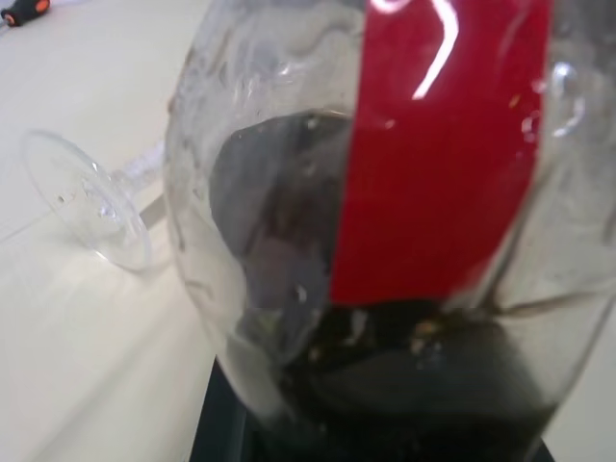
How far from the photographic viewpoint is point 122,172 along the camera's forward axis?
0.171 m

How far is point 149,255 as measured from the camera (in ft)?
0.617

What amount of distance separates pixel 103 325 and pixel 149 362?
0.099 feet

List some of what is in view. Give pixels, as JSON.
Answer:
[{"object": "wine glass", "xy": [87, 207]}, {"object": "red label", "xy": [437, 154]}]

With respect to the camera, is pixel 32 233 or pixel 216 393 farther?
pixel 32 233

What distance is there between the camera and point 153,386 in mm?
140

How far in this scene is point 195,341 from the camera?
0.154 m

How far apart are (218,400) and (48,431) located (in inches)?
3.92

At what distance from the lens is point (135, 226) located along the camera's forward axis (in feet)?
0.570

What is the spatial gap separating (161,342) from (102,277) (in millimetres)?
51

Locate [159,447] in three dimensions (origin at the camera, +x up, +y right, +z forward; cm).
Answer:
(-7.1, -5.0, 12.5)

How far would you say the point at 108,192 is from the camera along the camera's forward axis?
0.507 feet

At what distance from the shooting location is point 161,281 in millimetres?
177

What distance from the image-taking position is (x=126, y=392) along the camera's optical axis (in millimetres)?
138

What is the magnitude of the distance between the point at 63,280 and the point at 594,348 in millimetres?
240

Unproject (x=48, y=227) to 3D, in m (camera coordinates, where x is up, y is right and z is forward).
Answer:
(0.003, -0.142, 0.204)
